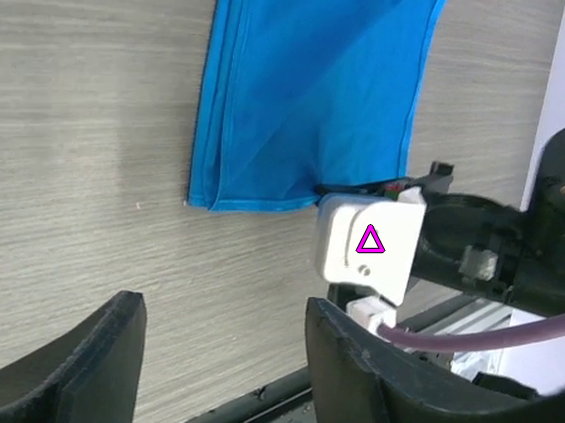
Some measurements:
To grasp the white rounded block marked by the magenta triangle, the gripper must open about 4.8 centimeters.
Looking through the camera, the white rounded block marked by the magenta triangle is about 23.6 centimeters away.
